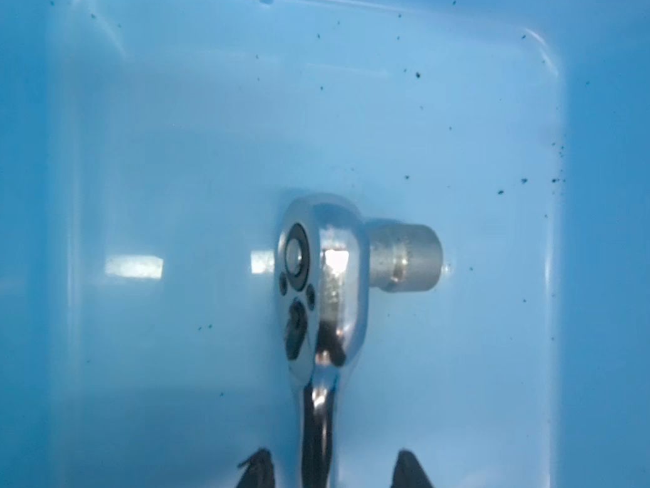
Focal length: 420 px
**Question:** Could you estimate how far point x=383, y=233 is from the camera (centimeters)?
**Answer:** 10.1 cm

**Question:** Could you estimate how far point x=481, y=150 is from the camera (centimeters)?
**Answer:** 12.1 cm

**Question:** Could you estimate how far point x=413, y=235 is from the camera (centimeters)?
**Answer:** 10.3 cm

